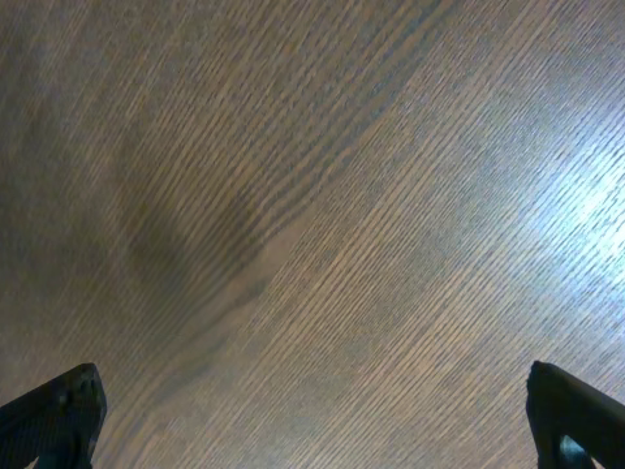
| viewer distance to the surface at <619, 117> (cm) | 17.9 |
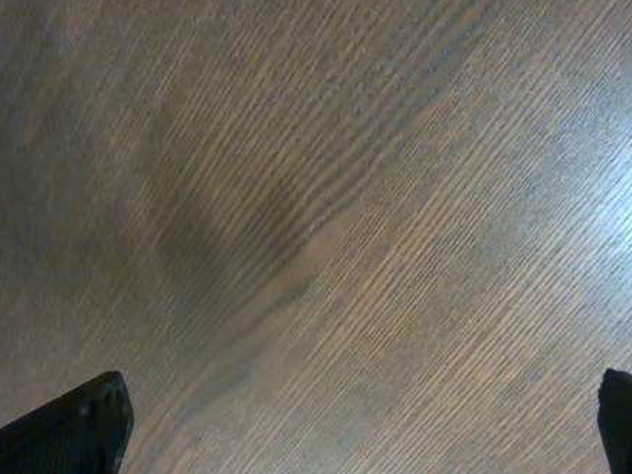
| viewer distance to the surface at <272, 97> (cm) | 18.9 |
